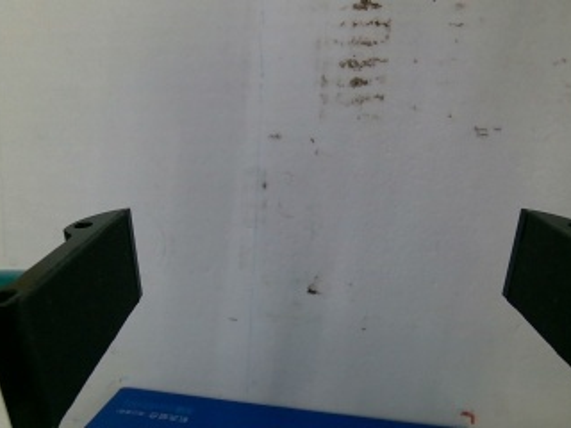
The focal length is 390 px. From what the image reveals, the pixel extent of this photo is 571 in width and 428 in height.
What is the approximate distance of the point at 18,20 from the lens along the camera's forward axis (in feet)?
0.824

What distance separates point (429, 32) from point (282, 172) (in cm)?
12.1

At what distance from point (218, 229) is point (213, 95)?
86 millimetres

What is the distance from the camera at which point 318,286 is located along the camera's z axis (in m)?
0.255

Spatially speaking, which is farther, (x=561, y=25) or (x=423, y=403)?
(x=423, y=403)

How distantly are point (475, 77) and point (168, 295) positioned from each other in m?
0.240

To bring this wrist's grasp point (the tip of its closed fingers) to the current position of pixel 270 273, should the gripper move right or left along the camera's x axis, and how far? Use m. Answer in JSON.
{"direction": "left", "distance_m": 0.020}

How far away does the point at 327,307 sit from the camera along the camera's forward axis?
0.842ft

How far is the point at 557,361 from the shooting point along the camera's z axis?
24.8 centimetres

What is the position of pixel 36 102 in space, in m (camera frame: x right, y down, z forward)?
(-0.166, -0.074, 0.257)

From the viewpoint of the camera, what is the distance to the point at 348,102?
0.239 meters

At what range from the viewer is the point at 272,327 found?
0.262 meters

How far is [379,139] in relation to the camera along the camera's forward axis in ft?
0.788

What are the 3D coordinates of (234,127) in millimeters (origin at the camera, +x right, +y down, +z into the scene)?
(-32, -55, 247)

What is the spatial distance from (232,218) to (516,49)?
0.658 ft

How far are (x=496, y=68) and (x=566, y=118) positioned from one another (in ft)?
0.169

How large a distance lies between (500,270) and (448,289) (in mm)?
34

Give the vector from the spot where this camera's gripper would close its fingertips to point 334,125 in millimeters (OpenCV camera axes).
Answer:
(20, -62, 128)

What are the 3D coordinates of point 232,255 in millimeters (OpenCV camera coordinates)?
(-35, 28, 258)

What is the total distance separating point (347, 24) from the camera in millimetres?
233

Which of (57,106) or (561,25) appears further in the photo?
(57,106)

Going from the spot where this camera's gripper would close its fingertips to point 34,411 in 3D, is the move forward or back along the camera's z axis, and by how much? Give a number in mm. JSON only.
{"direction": "back", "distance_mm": 53}

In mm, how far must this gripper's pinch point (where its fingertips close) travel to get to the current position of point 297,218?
138

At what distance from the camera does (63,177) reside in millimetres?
262
